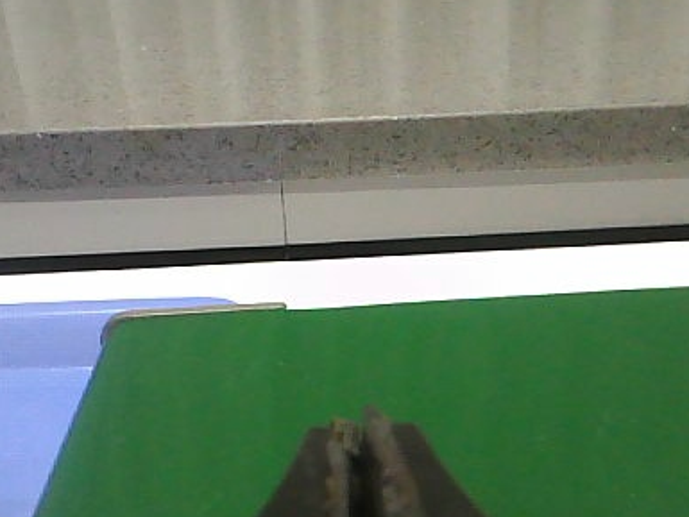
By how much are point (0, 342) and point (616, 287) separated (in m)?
0.34

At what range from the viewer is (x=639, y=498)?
26.4cm

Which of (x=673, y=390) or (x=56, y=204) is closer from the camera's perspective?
(x=673, y=390)

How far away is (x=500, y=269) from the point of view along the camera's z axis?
0.53 m

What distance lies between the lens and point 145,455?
29.6cm

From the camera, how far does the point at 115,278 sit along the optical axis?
55.3cm

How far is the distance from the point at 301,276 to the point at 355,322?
0.599ft

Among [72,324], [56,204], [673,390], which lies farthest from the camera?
[56,204]

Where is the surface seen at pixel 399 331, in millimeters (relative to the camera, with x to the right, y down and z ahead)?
(23, 30, 354)

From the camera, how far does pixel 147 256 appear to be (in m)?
0.57

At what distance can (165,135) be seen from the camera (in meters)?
0.53

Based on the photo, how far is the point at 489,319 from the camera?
0.36 m

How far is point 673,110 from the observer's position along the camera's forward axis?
1.764ft

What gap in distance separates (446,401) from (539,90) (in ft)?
1.03

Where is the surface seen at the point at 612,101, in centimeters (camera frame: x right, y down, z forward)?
(16.5, -9.6, 54.1)

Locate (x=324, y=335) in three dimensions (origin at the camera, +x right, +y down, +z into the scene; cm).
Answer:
(-0.8, 3.1, 35.5)

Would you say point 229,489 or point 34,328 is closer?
point 229,489

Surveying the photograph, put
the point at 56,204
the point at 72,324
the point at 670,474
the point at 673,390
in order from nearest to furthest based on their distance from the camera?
the point at 670,474 < the point at 673,390 < the point at 72,324 < the point at 56,204

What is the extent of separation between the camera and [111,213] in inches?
21.89

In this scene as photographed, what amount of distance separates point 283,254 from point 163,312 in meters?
0.21

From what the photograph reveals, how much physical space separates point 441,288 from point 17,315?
0.23 m

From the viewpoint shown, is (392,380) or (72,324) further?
(72,324)
